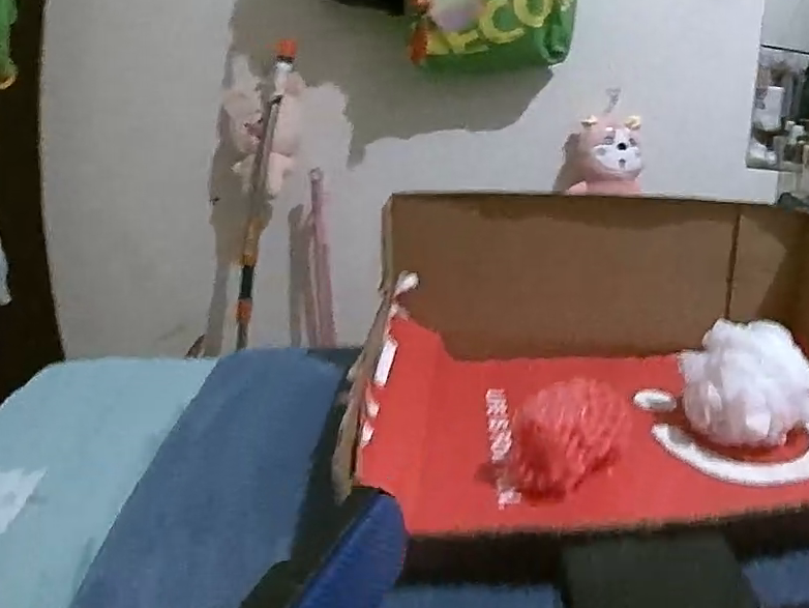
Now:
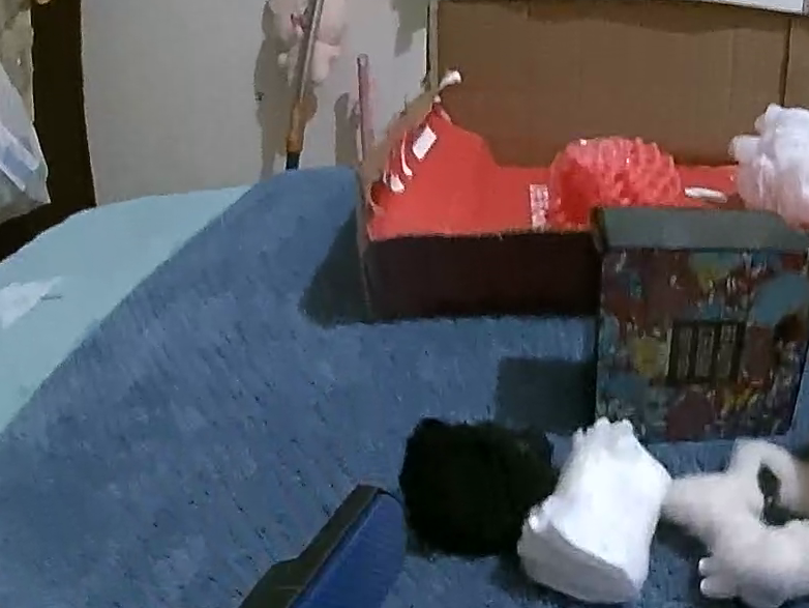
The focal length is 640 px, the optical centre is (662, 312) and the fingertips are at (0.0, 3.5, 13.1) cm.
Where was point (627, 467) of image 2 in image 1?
out of view
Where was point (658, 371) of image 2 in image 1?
out of view
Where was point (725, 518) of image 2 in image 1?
out of view
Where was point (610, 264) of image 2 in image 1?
out of view
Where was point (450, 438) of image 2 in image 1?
out of view
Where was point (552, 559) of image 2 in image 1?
out of view
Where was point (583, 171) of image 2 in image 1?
[542, 430]
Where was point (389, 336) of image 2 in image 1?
out of view
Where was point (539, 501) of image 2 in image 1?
out of view
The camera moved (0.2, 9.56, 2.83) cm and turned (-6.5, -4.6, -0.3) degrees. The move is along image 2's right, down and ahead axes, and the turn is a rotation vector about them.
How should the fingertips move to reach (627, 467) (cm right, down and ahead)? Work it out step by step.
In image 1: out of view, so can't triangulate
Depth by eye ≈ 16.1 cm
Right of the camera = (x − centre x) × depth ÷ focal length = (627 − 662) × 16.1 ÷ 640 = -0.9 cm
Down from the camera = (y − centre y) × depth ÷ focal length = (467 − 312) × 16.1 ÷ 640 = 3.9 cm
From the fingertips = (right, down, depth) − fingertips = (-0.9, 3.9, 16.1) − (0.0, 3.5, 13.1) = (-0.9, 0.4, 3.0) cm
Between the fingers? no
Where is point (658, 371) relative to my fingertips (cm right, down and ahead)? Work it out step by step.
In image 1: out of view, so can't triangulate
Depth by eye ≈ 19.1 cm
Right of the camera = (x − centre x) × depth ÷ focal length = (658 − 662) × 19.1 ÷ 640 = -0.1 cm
Down from the camera = (y − centre y) × depth ÷ focal length = (371 − 312) × 19.1 ÷ 640 = 1.8 cm
From the fingertips = (right, down, depth) − fingertips = (-0.1, 1.8, 19.1) − (0.0, 3.5, 13.1) = (-0.1, -1.7, 6.0) cm
Between the fingers? no
